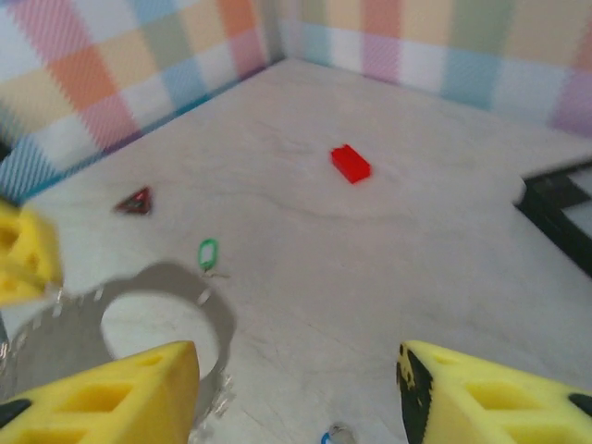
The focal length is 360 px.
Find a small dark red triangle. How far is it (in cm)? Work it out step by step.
Position in the image: (135, 201)
Edges: (121, 201), (152, 201)
Size in the image = 152 - 121 = 31 px
Real size ≈ 5.0 cm
Depth = focal length * real size / size in the image = 360 * 5.0 / 31 = 58.1 cm
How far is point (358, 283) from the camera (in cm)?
39.2
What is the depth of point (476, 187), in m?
0.46
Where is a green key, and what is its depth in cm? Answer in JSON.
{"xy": [210, 252], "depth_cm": 45.8}
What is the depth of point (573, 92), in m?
0.48
